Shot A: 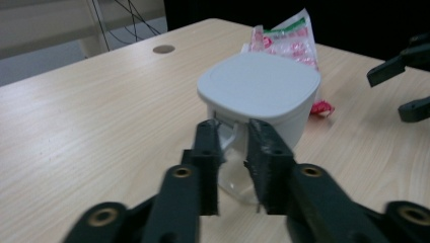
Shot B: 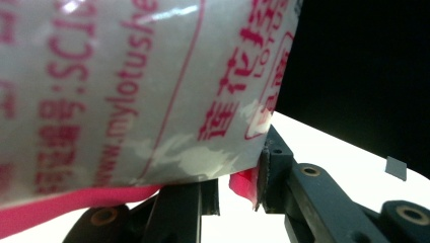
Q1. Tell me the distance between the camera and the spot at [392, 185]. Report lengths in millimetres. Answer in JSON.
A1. {"value_mm": 238}

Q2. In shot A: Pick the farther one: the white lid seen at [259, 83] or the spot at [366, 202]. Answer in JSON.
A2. {"value": "spot at [366, 202]"}

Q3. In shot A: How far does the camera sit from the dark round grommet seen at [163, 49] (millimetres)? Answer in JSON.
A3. {"value_mm": 489}

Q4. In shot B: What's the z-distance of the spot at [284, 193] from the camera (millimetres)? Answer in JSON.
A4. {"value_mm": 75}

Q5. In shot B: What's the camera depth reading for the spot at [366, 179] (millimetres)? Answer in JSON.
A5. {"value_mm": 240}

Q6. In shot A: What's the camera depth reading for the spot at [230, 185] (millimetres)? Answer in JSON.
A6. {"value_mm": 222}

